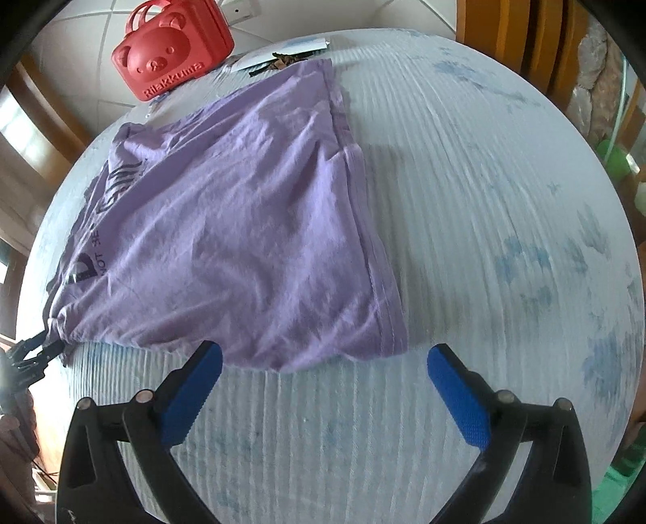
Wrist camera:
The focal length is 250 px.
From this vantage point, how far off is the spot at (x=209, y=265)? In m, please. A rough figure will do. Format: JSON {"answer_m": 0.17}
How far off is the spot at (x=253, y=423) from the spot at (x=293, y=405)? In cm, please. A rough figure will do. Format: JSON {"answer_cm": 3}
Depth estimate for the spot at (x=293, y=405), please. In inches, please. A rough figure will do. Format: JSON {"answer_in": 5}
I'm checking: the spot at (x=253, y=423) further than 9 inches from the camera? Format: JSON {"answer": false}
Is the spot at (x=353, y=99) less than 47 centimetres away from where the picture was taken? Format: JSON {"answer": true}
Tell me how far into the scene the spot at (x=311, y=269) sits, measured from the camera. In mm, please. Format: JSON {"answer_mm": 151}
